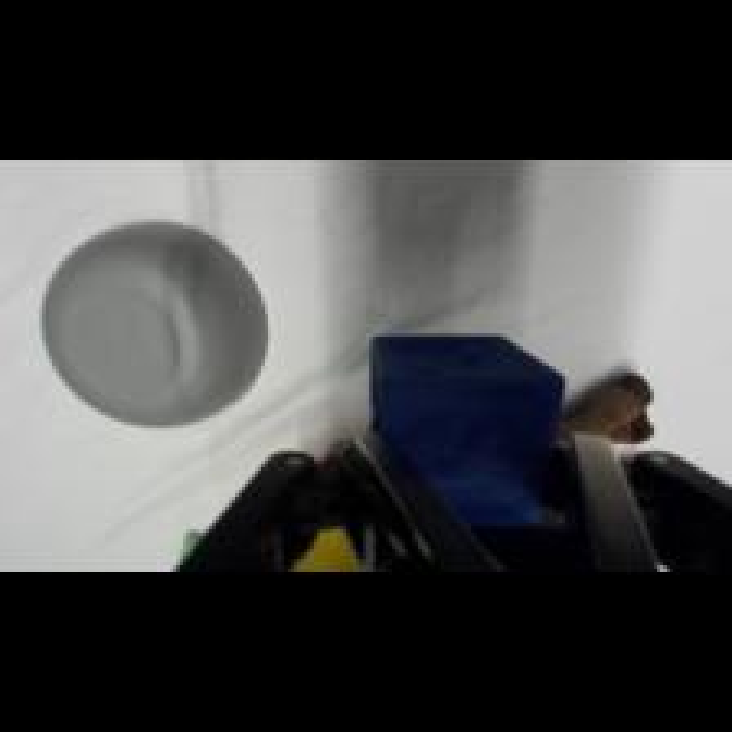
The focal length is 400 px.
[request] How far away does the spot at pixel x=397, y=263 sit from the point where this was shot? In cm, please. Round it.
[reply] 33 centimetres
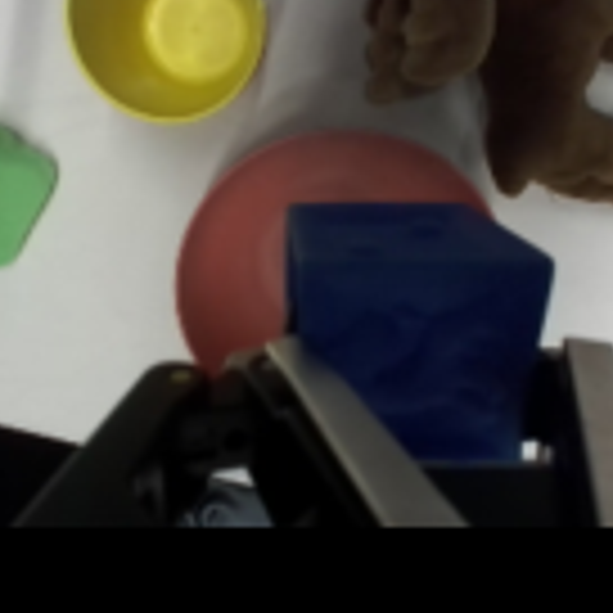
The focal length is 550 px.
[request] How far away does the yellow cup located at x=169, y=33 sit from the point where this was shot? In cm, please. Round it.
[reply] 28 centimetres
